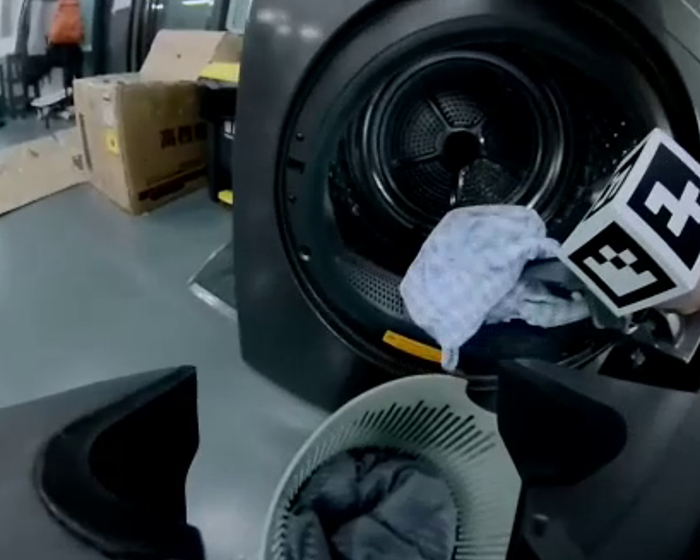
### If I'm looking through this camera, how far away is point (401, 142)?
Roughly 62.2 cm.

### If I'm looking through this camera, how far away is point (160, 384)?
Roughly 7.8 cm.

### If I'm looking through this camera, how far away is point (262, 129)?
Roughly 23.0 cm.

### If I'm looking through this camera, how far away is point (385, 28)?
Roughly 14.9 cm.

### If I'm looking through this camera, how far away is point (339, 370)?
Roughly 41.9 cm.

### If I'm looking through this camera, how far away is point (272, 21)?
Roughly 16.0 cm.

